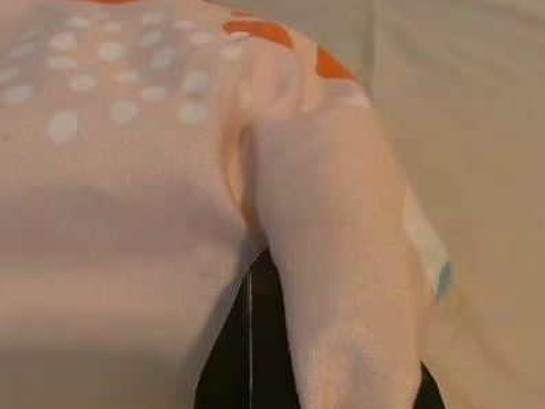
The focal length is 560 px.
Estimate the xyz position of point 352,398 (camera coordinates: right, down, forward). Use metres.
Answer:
(0.009, 0.023, 0.067)

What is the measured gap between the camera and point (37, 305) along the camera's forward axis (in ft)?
0.330

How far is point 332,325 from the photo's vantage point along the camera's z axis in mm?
71

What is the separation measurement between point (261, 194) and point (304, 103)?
27 millimetres

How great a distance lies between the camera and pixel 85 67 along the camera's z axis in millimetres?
126

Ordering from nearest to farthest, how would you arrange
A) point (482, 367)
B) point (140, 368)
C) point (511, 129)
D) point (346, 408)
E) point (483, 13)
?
point (346, 408) < point (140, 368) < point (482, 367) < point (511, 129) < point (483, 13)

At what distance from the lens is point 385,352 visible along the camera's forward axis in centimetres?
6.8

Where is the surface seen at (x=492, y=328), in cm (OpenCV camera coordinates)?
(12.1, 6.9, 31.3)

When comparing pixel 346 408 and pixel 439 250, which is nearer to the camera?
pixel 346 408

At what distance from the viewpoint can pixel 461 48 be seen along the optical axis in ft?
1.696

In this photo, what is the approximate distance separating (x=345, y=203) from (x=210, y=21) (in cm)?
7.8

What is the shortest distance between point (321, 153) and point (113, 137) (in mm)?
42

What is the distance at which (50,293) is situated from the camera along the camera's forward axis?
0.102m

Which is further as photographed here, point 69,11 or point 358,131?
point 69,11

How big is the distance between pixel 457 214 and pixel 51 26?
0.304 metres

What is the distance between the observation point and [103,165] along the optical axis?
10.4 cm

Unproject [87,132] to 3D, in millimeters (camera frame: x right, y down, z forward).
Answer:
(-37, -14, 108)

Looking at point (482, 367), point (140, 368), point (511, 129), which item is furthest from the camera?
point (511, 129)

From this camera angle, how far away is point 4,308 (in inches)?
3.93

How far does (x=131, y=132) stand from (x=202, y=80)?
2.2cm

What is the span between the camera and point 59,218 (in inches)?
4.09

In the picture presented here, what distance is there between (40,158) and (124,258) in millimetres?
25

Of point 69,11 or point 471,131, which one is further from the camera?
point 471,131
